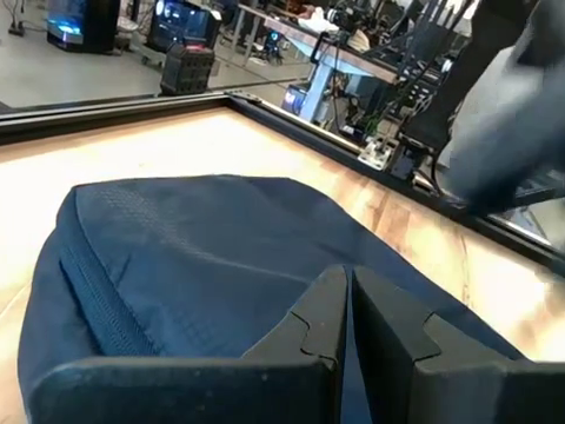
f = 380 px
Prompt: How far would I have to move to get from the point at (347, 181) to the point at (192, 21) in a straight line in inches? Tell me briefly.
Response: The estimated distance from the point at (192, 21) to the point at (347, 181) is 157.3 inches.

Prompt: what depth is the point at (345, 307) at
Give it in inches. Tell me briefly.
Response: From where the picture was taken, the point at (345, 307) is about 3.0 inches away.

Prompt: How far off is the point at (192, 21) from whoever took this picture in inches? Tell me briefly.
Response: The point at (192, 21) appears at a camera distance of 157.8 inches.

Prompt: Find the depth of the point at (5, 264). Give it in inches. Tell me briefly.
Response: In this image, the depth of the point at (5, 264) is roughly 10.6 inches.

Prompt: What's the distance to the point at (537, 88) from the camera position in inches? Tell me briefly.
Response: The distance from the camera to the point at (537, 88) is 3.7 inches.

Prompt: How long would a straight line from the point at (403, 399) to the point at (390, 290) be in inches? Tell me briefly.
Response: From the point at (403, 399) to the point at (390, 290) it is 1.1 inches.

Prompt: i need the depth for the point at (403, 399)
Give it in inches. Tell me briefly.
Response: The estimated depth of the point at (403, 399) from the camera is 2.3 inches.

